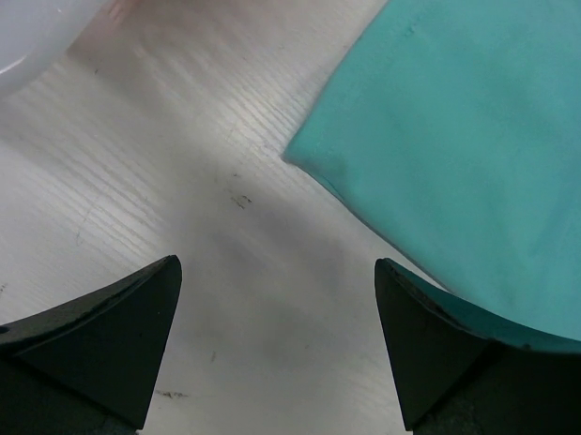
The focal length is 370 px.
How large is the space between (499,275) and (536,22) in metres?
0.125

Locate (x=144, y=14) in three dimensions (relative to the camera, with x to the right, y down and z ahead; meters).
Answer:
(-0.063, -0.088, 0.159)

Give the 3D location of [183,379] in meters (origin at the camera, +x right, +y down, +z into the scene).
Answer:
(-0.054, 0.082, 0.186)

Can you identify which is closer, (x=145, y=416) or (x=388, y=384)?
(x=145, y=416)

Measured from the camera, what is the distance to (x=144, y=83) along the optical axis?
0.536ft

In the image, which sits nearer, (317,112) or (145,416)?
(145,416)

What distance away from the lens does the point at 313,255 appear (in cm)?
18.5

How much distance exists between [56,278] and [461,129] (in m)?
0.205

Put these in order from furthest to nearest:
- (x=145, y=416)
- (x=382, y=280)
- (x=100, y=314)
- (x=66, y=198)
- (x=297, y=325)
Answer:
(x=297, y=325) → (x=66, y=198) → (x=382, y=280) → (x=145, y=416) → (x=100, y=314)

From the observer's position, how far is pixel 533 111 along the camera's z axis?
18.4 cm

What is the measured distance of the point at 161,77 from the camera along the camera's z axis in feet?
0.538

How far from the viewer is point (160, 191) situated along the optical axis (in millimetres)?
171

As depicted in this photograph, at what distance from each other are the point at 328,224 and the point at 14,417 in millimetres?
141

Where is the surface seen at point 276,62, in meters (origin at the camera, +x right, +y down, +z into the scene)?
(-0.006, -0.071, 0.169)

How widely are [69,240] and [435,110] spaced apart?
0.182 metres

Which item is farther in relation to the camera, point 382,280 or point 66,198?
point 66,198

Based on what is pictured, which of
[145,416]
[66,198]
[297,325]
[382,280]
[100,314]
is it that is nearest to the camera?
[100,314]

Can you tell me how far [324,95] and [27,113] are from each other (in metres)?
0.131

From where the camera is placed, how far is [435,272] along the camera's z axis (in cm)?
19.0

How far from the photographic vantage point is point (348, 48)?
17.3 centimetres

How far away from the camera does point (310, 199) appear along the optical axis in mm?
180

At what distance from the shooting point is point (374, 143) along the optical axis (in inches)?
6.86

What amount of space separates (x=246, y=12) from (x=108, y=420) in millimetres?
162
